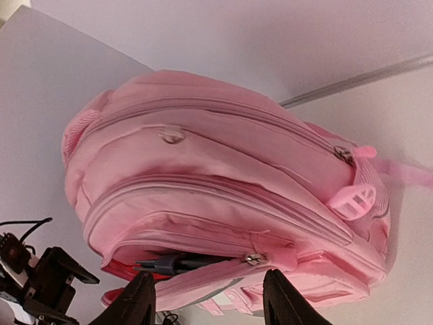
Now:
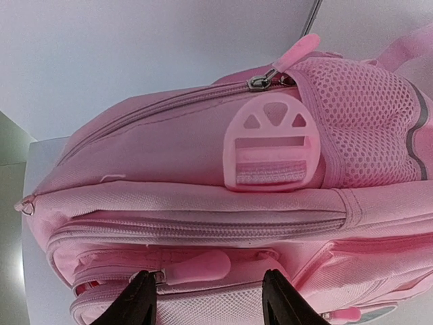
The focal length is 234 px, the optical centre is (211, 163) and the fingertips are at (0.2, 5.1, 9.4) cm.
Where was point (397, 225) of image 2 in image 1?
[355, 259]
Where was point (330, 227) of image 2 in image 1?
[341, 243]
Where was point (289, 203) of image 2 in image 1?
[341, 225]
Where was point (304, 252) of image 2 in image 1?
[306, 249]
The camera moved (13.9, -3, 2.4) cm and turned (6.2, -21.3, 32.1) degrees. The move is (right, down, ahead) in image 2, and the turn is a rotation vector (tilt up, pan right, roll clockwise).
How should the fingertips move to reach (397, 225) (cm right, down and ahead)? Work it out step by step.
In image 1: (355, 259)
Lens distortion: too large to triangulate
Estimated depth ≈ 9.1 cm
Right of the camera ≈ 9.6 cm
Down from the camera ≈ 3.2 cm
From the fingertips = (right, down, depth) − fingertips = (9.6, 3.2, 9.1) − (0.2, 5.1, 9.4) = (9.4, -1.9, -0.3) cm
Between the fingers? no
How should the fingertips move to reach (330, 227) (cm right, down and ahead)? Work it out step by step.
In image 1: (341, 243)
Lens distortion: too large to triangulate
Estimated depth ≈ 8.6 cm
Right of the camera ≈ 4.9 cm
Down from the camera ≈ 2.7 cm
From the fingertips = (right, down, depth) − fingertips = (4.9, 2.7, 8.6) − (0.2, 5.1, 9.4) = (4.7, -2.4, -0.8) cm
Between the fingers? no
